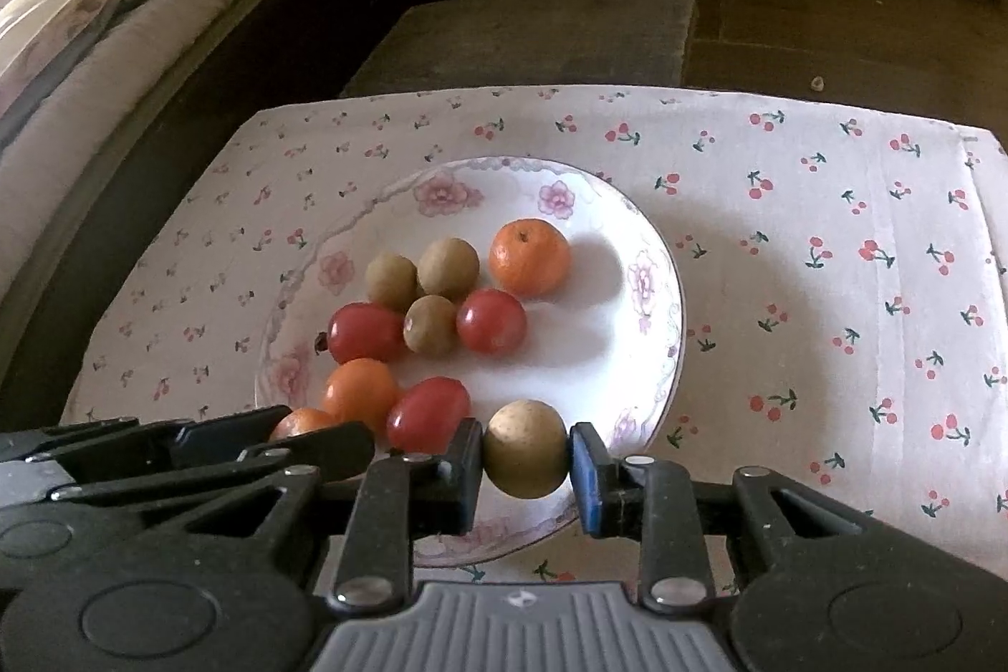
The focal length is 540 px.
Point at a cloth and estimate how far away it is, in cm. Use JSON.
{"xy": [875, 314], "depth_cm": 19.5}
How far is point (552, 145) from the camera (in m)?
0.29
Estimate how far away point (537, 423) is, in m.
0.14
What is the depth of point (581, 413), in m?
0.20
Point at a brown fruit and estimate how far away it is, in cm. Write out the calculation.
Pixel: (525, 450)
Opposite edges: (523, 399), (528, 499)
Apparent size = sqrt((528 - 523)^2 + (499 - 399)^2) = 100 px
True size: about 2.7 cm
Depth = focal length * true size / apparent size = 540 * 2.7 / 100 = 14.6 cm
